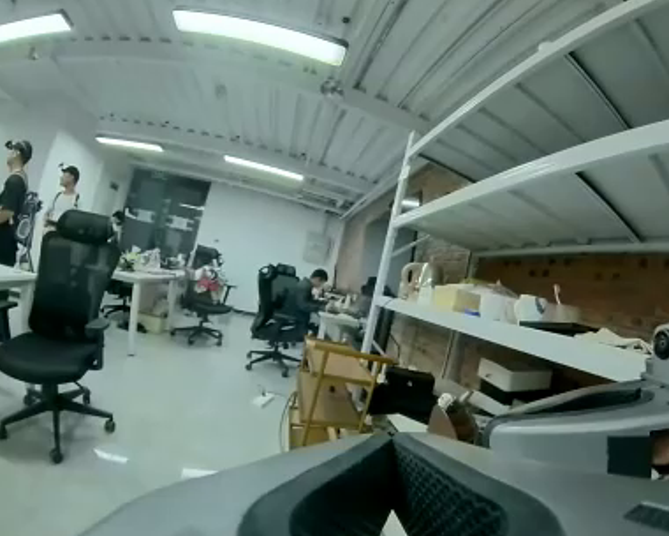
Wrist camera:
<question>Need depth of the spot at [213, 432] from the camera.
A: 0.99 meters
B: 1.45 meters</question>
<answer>B</answer>
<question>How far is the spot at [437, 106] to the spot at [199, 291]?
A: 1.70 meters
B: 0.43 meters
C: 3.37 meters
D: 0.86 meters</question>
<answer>C</answer>
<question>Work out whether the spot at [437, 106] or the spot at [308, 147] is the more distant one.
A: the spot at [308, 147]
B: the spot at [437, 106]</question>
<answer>A</answer>
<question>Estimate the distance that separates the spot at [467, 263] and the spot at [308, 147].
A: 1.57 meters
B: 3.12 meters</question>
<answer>B</answer>
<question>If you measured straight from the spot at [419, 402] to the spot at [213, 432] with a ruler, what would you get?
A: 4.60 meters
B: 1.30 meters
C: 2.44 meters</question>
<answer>B</answer>
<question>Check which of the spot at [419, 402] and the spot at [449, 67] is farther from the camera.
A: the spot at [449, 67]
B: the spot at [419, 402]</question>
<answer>A</answer>
